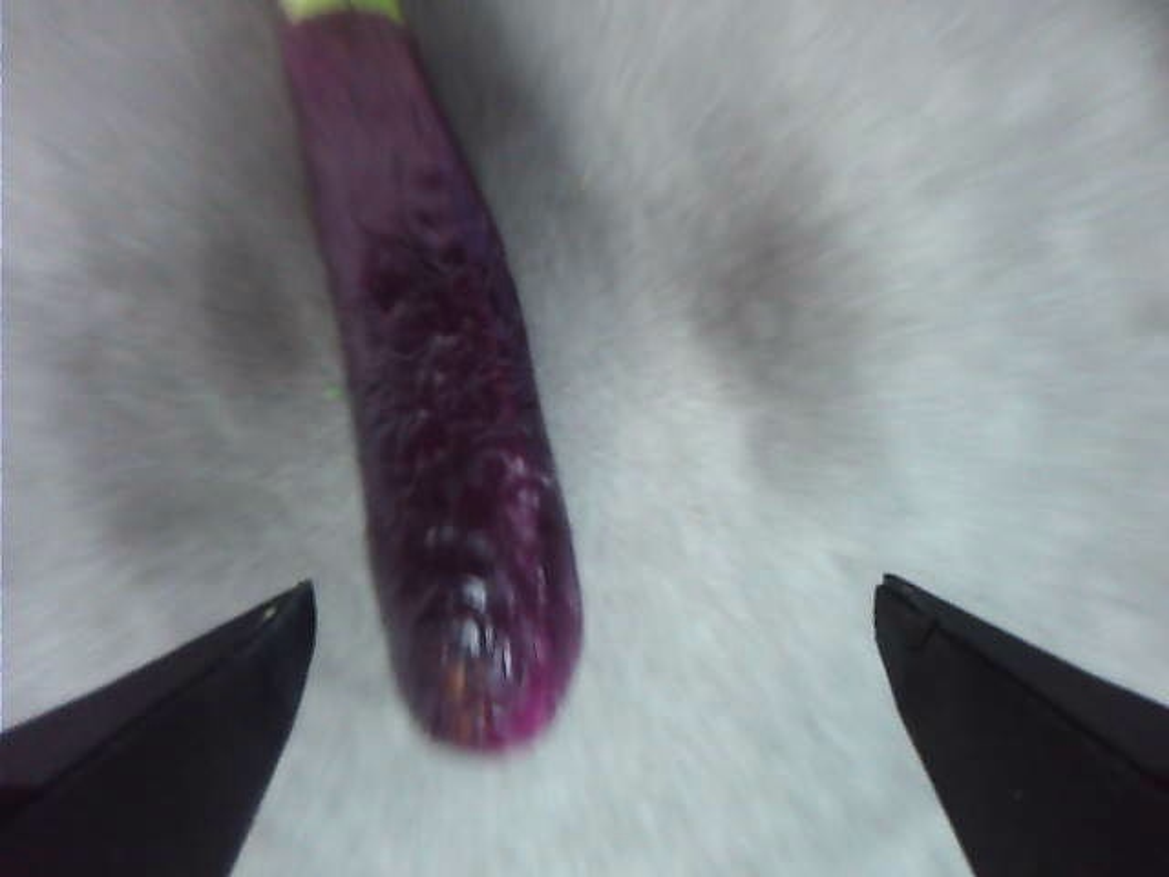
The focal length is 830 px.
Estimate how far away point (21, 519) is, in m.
0.181
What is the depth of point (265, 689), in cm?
11.2
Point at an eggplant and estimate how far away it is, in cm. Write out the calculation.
Location: (472, 565)
Edge pixels: (348, 383), (528, 352)
Size in the image = sqrt((528 - 348)^2 + (383 - 352)^2) = 183 px
True size: about 3.6 cm
Distance from the camera = focal length * true size / size in the image = 830 * 3.6 / 183 = 16.3 cm
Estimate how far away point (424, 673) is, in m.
0.161
